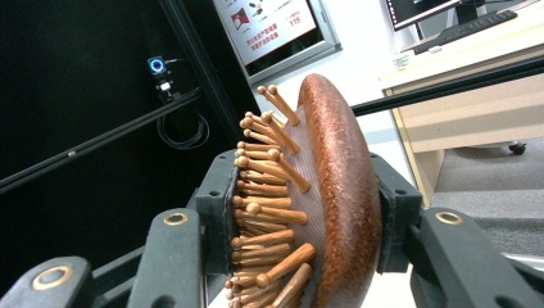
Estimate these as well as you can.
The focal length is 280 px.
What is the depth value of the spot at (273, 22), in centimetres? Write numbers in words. One hundred thirty-six centimetres.
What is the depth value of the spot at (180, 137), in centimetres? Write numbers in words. One hundred forty-four centimetres.
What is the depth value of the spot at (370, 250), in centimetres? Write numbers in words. Seven centimetres.
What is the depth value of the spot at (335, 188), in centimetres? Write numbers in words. Seven centimetres.
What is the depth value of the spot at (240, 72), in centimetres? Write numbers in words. One hundred thirty-five centimetres.
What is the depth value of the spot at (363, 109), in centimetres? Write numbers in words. One hundred two centimetres.
